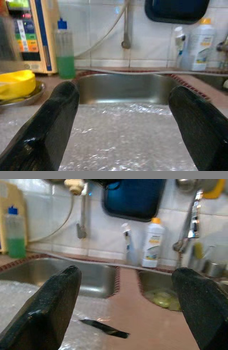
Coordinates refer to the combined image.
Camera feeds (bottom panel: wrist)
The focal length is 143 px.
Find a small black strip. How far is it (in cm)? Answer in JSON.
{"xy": [103, 329], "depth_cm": 25.9}
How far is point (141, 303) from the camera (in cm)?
36.9
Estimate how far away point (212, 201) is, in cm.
63.8
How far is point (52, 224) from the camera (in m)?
0.710
